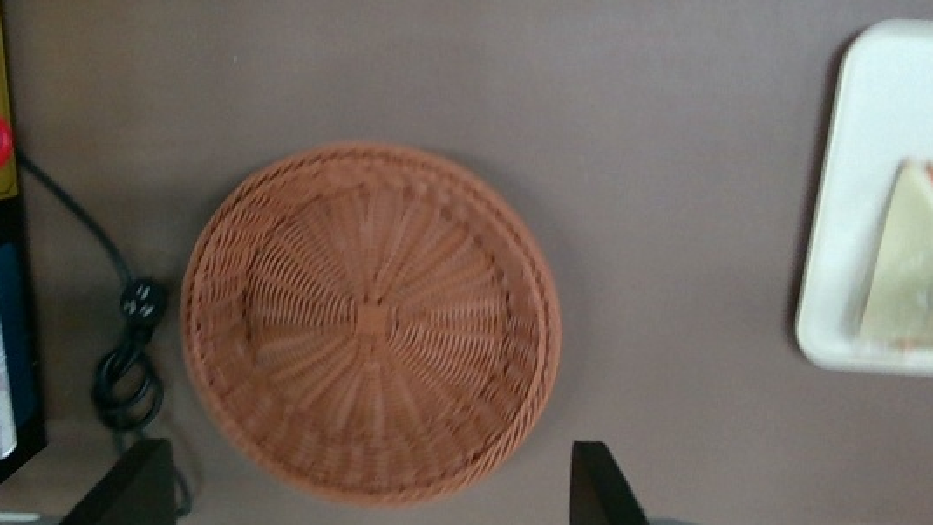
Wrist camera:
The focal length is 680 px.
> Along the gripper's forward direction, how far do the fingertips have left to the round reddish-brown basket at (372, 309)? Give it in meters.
0.386 m.
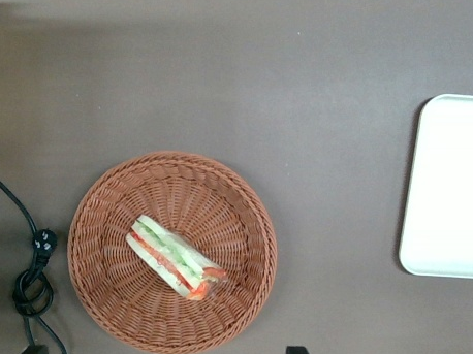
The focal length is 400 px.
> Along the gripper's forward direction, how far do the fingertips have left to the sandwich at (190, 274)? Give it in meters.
0.328 m.
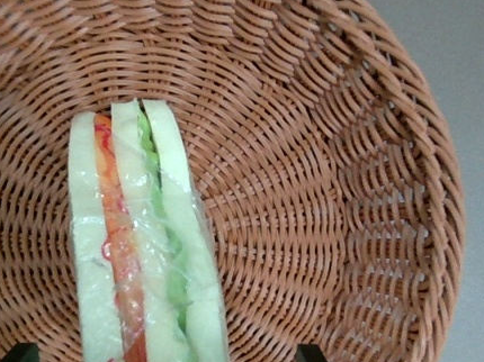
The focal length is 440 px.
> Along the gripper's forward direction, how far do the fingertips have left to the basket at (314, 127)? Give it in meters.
0.084 m.
